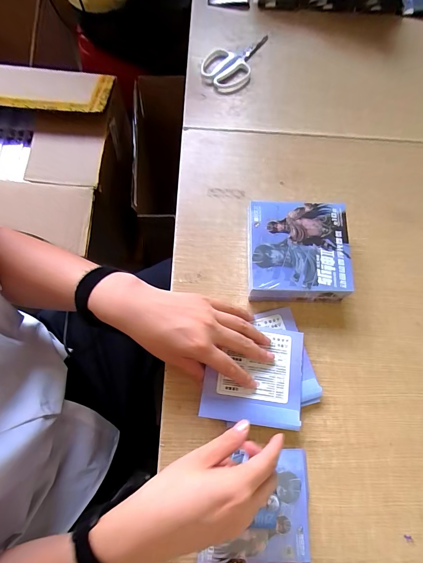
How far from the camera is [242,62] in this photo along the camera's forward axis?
25.23 inches

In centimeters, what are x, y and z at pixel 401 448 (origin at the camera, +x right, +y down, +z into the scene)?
(25.5, 22.7, 34.4)

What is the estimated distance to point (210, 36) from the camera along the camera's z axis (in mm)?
713

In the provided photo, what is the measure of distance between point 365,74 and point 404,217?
0.309 meters

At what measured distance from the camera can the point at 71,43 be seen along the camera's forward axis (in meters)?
1.294

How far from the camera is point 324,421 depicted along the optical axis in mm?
359

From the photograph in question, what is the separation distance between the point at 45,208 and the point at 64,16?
0.876 m

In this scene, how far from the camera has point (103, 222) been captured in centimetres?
78.5

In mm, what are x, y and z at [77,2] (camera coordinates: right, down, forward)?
(-379, -751, 1093)

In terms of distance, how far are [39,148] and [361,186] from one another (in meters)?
0.681

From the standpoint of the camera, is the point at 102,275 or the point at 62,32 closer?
the point at 102,275

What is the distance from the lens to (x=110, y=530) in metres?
0.208

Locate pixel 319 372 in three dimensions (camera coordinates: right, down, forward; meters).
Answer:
(0.152, 0.135, 0.392)

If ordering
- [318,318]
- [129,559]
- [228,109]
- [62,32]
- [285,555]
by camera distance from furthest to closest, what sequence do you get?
1. [62,32]
2. [228,109]
3. [318,318]
4. [285,555]
5. [129,559]

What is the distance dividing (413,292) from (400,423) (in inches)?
7.88

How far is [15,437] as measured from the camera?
31.8 centimetres

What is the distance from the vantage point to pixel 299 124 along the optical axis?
0.583 m

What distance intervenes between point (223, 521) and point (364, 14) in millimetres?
896

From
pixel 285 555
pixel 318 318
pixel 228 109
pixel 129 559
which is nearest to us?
pixel 129 559

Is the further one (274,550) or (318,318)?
(318,318)

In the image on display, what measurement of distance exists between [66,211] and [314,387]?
0.600 meters

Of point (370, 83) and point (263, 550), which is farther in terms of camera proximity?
point (370, 83)

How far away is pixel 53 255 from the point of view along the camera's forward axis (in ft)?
1.338
